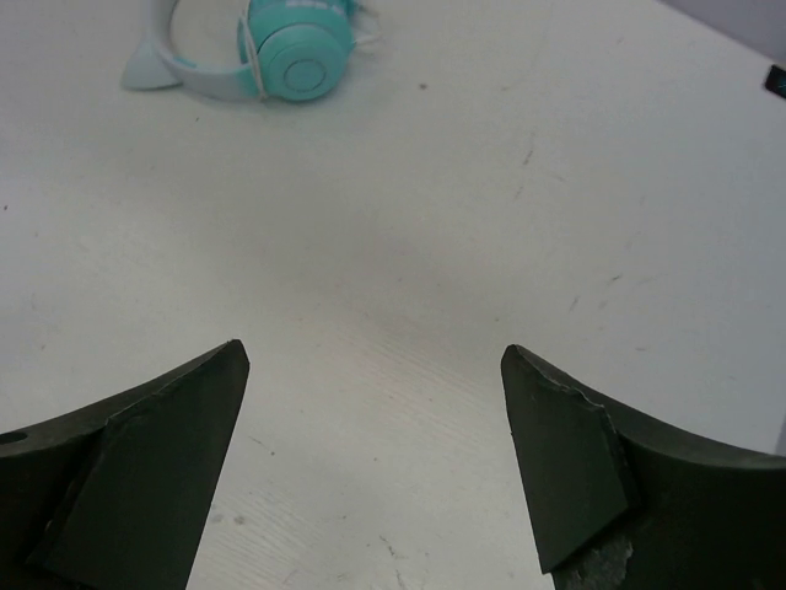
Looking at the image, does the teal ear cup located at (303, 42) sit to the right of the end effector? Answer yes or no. No.
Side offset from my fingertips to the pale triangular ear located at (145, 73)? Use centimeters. Estimate: 20.6cm to the left.
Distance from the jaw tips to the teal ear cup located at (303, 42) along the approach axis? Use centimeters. 28.8cm ahead.
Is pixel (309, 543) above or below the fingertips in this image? Pixel (309, 543) appears below the fingertips in the image.
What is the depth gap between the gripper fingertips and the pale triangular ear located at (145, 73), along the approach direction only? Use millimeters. 322mm.
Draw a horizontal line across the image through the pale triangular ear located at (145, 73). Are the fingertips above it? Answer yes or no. No.
